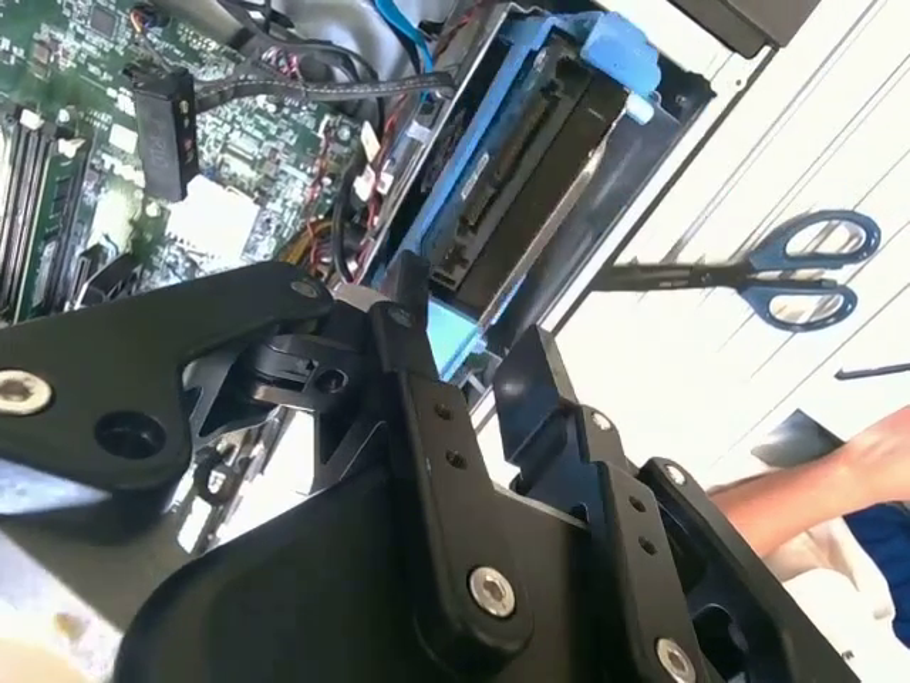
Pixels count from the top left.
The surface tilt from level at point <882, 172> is 0°.
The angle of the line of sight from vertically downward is 33°.
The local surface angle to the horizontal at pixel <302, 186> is 4°.
